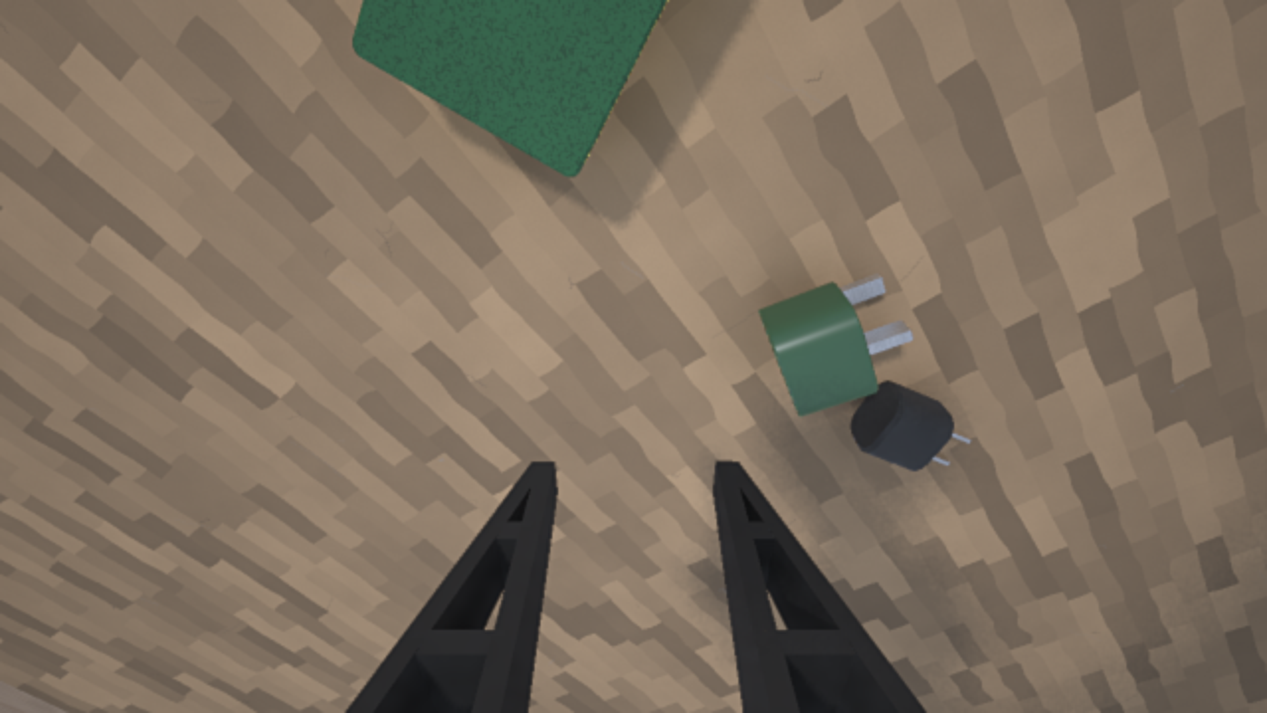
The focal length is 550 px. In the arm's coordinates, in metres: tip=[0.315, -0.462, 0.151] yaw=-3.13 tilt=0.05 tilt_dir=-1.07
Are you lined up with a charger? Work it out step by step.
Charger: at (903, 426)
Where the gripper would land: (641, 259)
Gap right in the picture ≈ 0.098 m
Gap up in the picture ≈ -0.056 m
Picture right, in the arm's axes = (cos(yaw), sin(yaw)) = (cos(-3.13), sin(-3.13)) = (-1.000, -0.012)
Picture up, in the arm's axes = (-sin(yaw), cos(yaw)) = (0.012, -1.000)
Move = gap right · picture right + gap up · picture up = 0.098 · (-1.000, -0.012) + (-0.056) · (0.012, -1.000) = (-0.099, 0.055) m
New position = tip + move = (0.315, -0.462) + (-0.099, 0.055) = (0.216, -0.407) m
Distance to move = √((-0.099)² + 0.055²) = 0.113 m
Lined up (within 0.02 m)? 0.113 ≥ 0.02, so no
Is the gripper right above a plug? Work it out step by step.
Plug: at (828, 343)
Where the gripper would land: (641, 259)
Gap right in the picture ≈ 0.061 m
Gap up in the picture ≈ -0.017 m
Picture right, in the arm's axes = (cos(yaw), sin(yaw)) = (cos(-3.13), sin(-3.13)) = (-1.000, -0.012)
Picture up, in the arm's axes = (-sin(yaw), cos(yaw)) = (0.012, -1.000)
Move = gap right · picture right + gap up · picture up = 0.061 · (-1.000, -0.012) + (-0.017) · (0.012, -1.000) = (-0.061, 0.016) m
New position = tip + move = (0.315, -0.462) + (-0.061, 0.016) = (0.254, -0.446) m
Distance to move = √((-0.061)² + 0.016²) = 0.063 m
Lined up (within 0.02 m)? 0.063 ≥ 0.02, so no
